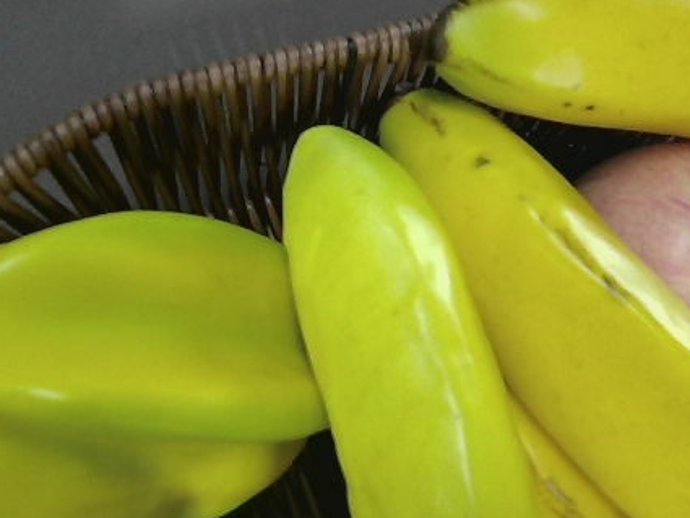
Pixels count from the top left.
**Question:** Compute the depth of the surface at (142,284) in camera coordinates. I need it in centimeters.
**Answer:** 14.7 centimeters.

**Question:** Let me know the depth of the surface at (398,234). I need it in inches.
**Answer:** 5.5 inches.

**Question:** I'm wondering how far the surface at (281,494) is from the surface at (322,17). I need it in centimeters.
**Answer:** 14.5 centimeters.

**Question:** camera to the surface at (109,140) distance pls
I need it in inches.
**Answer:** 7.1 inches.

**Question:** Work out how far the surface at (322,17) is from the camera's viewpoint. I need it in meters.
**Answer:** 0.226 meters.

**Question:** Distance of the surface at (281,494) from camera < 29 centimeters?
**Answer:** Yes.

